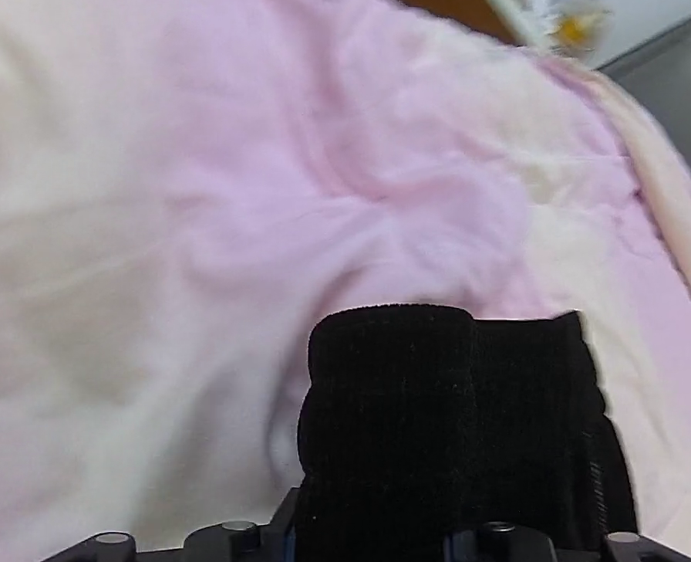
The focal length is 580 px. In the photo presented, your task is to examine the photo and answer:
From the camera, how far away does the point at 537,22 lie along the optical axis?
1.099m

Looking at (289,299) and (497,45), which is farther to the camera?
(497,45)

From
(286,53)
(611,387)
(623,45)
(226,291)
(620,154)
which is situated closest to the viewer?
(226,291)

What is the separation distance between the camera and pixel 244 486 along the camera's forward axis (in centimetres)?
16.1

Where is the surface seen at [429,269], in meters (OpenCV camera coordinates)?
(0.037, -0.006, 0.254)

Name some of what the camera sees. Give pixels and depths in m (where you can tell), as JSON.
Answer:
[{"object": "pink duvet", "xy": [62, 197], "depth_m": 0.163}, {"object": "pants", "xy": [447, 404]}]

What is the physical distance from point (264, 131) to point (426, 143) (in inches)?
4.14

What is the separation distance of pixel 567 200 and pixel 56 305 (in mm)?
454

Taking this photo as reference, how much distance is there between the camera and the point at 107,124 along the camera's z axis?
0.603 feet

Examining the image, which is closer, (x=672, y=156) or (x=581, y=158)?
(x=581, y=158)

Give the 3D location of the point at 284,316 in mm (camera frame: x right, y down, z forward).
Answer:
(-21, 12, 195)

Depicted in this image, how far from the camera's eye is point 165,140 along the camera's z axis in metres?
0.204

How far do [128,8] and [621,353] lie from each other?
0.421 metres

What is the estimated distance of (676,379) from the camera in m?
0.527

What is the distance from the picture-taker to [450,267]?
0.869ft

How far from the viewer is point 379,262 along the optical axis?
0.775 feet

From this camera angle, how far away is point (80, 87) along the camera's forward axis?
179mm

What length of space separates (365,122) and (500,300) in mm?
122
